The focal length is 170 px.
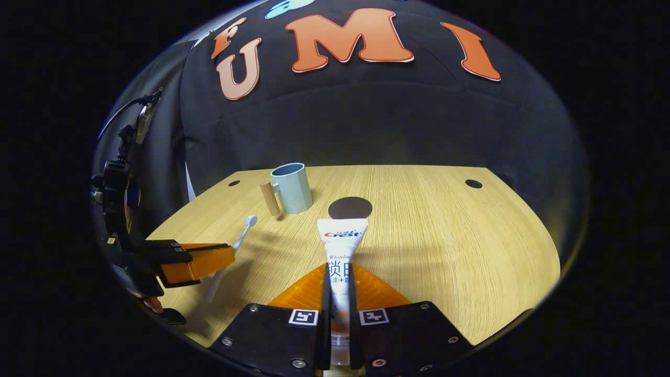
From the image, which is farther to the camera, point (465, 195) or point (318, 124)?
point (318, 124)

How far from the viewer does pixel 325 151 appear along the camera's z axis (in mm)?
557

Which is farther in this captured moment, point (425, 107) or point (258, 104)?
point (258, 104)

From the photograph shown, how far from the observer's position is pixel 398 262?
20.4 centimetres

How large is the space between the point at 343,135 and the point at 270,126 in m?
0.278

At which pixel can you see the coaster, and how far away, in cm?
[349, 207], 34.1 cm

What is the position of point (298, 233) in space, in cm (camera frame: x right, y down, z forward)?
(-6.9, 8.2, 28.7)

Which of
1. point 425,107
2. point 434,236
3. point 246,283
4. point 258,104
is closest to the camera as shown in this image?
point 246,283

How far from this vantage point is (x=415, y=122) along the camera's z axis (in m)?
0.401

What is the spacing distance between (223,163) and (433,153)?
2.983 ft

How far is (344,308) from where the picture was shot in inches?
3.18

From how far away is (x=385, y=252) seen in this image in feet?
0.739

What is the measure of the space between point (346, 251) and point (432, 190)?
0.318 meters

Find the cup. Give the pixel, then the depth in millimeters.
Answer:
(291, 188), 314 millimeters

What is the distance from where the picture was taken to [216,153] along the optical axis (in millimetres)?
649

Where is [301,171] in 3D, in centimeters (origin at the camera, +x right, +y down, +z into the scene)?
(-6.8, -4.7, 31.6)

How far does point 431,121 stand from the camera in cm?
38.2

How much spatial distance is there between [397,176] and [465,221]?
24.6 centimetres

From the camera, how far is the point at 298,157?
0.604 meters

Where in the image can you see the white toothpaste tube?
(341,244)

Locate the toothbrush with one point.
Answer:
(242,234)
